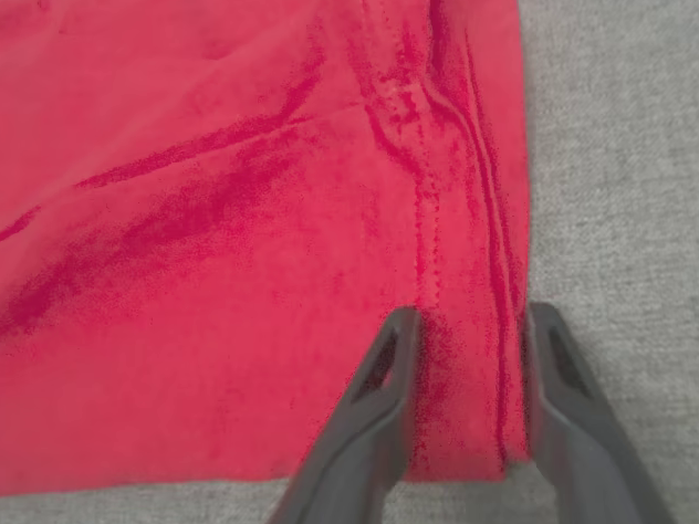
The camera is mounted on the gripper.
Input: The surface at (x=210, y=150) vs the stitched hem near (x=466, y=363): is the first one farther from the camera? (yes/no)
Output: Yes
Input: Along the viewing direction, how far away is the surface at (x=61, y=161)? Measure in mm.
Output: Looks like 186mm.
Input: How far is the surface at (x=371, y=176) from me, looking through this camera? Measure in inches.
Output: Maybe 5in.
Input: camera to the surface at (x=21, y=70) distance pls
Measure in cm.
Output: About 22cm from the camera.
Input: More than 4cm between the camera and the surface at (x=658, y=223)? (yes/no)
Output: Yes
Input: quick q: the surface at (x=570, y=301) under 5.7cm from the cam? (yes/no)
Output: No
